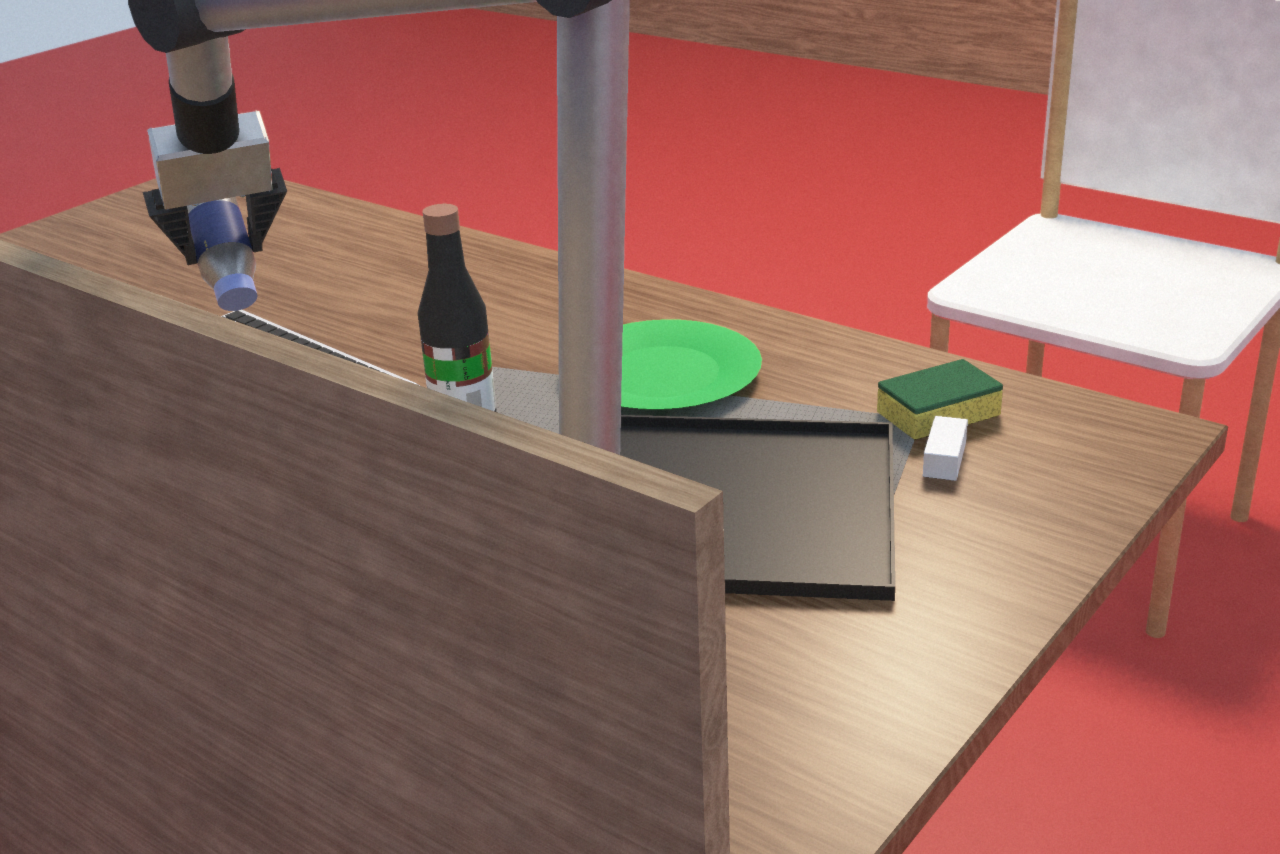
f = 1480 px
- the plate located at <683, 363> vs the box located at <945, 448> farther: The plate.
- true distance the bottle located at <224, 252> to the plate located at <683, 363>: 0.52 metres.
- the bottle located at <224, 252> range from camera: 1.12 metres.
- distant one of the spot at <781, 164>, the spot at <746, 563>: The spot at <781, 164>.
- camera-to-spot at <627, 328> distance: 1.55 metres.
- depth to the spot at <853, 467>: 1.30 metres.
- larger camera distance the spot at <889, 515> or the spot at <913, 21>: The spot at <913, 21>.
